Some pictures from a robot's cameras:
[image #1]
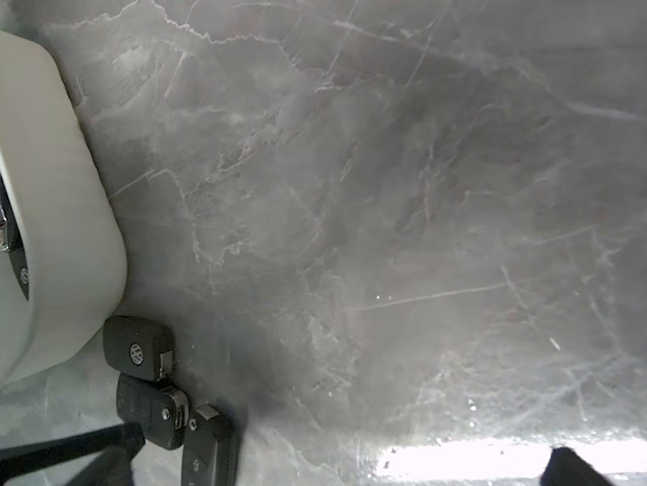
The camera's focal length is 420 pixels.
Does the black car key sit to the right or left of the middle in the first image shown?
left
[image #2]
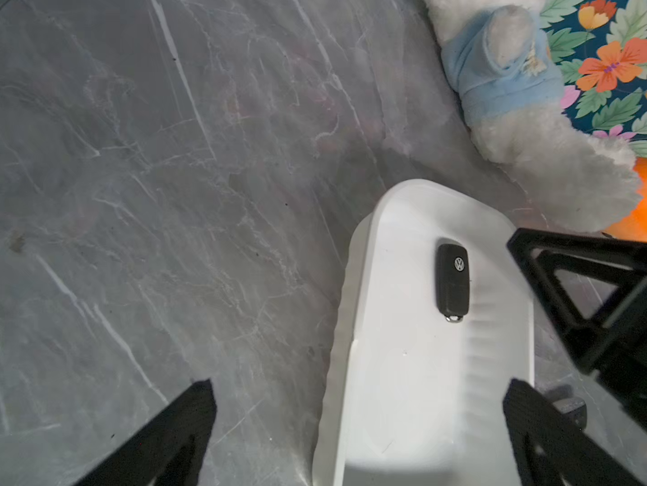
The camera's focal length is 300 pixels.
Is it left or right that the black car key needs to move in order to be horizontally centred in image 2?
left
